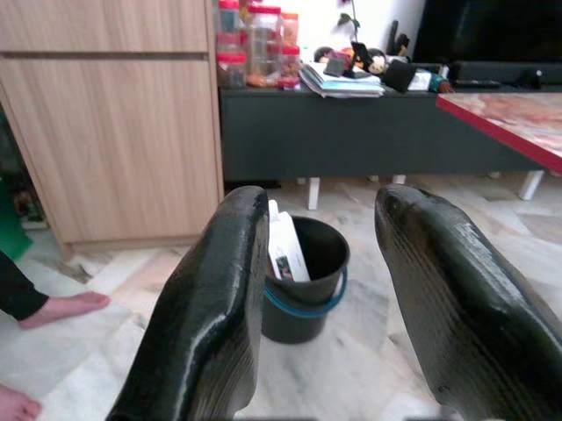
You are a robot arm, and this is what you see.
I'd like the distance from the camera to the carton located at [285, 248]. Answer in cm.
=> 103 centimetres, roughly.
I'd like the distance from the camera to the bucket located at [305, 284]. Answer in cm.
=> 85 centimetres, roughly.
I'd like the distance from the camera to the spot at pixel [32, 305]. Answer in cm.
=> 99 centimetres, roughly.
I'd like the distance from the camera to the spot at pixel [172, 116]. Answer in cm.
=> 106 centimetres, roughly.
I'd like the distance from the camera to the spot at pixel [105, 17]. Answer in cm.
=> 91 centimetres, roughly.
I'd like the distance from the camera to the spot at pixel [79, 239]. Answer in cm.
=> 123 centimetres, roughly.
